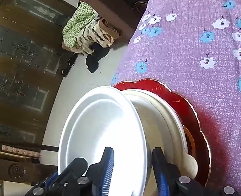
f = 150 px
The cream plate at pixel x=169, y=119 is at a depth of 121 mm.
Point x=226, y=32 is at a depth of 158 mm.
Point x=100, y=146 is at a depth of 165 mm.
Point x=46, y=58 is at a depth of 2632 mm.
